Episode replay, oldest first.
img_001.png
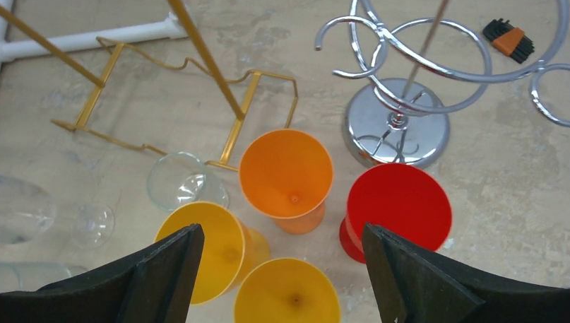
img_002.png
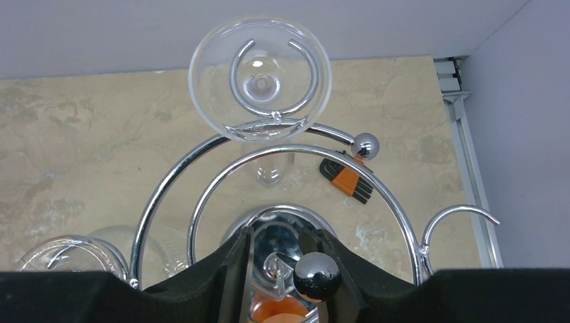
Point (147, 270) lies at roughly 367 millimetres from the camera.
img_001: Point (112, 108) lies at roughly 508 millimetres from the camera.
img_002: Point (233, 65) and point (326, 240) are 92 millimetres apart.
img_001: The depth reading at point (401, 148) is 413 millimetres.
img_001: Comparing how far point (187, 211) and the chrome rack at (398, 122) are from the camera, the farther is the chrome rack at (398, 122).
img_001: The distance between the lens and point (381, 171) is 266 millimetres.
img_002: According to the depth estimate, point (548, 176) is 359 millimetres from the camera.
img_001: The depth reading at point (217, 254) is 338 millimetres.
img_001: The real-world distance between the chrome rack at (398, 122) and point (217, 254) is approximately 289 millimetres.
